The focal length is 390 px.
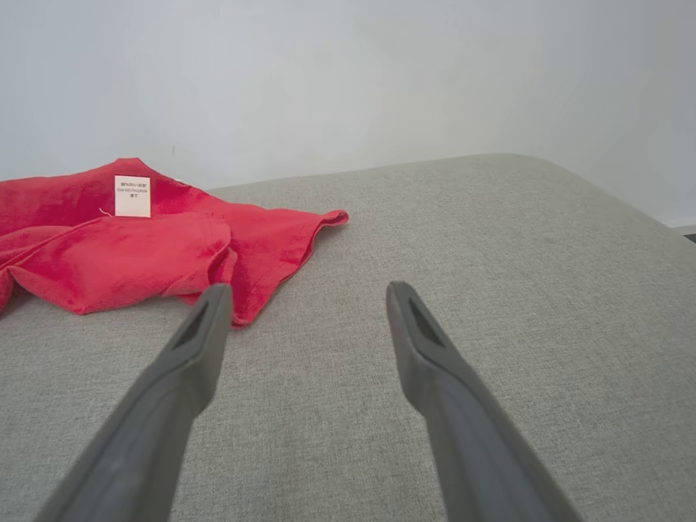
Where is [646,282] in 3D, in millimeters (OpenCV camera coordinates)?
(197, 14, 266)

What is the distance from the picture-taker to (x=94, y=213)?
11.86 inches

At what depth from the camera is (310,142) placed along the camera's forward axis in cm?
62.6

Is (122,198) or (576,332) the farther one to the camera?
(122,198)

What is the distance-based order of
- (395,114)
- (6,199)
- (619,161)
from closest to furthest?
(6,199)
(395,114)
(619,161)

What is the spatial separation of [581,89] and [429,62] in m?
0.264

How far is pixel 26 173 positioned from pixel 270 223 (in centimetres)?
55.3

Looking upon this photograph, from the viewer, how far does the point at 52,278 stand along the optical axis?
0.240 m

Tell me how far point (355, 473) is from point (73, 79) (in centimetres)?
64.6

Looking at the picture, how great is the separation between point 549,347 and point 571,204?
19.2 cm

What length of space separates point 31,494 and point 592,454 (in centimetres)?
24.9

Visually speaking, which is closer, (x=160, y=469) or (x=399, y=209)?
(x=160, y=469)

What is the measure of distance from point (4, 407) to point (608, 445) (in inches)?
11.77

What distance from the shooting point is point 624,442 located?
0.591ft

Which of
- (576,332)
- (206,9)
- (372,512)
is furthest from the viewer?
(206,9)

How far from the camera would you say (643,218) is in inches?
13.91

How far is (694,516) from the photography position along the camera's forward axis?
0.514 feet

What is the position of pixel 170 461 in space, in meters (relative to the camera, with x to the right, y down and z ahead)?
(-0.031, 0.035, 0.066)

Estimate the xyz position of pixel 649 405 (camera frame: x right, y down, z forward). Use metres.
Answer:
(0.145, 0.070, 0.194)

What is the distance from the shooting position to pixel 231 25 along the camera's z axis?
0.521m

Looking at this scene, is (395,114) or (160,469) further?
(395,114)

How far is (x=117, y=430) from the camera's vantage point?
0.197 feet

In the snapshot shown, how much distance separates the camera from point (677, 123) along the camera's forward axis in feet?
2.301
